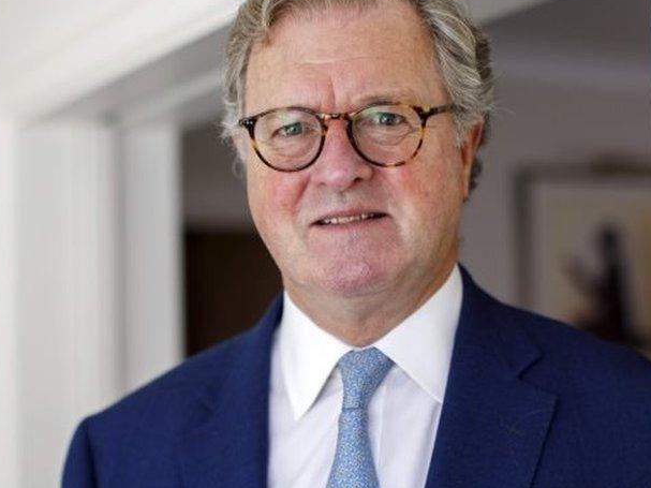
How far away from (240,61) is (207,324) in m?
4.11

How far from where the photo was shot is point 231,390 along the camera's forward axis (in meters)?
1.62

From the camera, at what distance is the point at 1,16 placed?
2749mm

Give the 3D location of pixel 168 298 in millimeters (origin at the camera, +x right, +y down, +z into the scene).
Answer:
(-342, 119, 2798)

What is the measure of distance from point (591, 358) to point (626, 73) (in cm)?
443

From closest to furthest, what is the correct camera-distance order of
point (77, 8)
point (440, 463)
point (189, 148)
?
1. point (440, 463)
2. point (77, 8)
3. point (189, 148)

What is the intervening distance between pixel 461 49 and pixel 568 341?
0.36 m

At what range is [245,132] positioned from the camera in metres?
1.54

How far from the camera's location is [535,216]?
561 cm

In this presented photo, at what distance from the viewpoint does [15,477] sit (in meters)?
2.61

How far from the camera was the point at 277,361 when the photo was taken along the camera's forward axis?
1.65m

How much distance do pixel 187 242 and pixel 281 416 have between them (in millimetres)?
4000

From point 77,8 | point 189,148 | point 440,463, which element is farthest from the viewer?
point 189,148

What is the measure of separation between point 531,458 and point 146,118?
147cm

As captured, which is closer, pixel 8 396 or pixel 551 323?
pixel 551 323

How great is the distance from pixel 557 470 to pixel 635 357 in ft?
0.59

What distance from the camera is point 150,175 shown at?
109 inches

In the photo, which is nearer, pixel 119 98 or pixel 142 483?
pixel 142 483

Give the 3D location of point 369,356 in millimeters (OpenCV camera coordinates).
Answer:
(51, 131, 1498)

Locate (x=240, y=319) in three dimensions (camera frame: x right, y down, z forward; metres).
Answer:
(-0.37, 0.33, 5.60)

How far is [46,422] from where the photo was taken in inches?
104

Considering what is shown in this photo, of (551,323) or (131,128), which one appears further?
(131,128)

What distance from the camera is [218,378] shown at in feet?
5.50
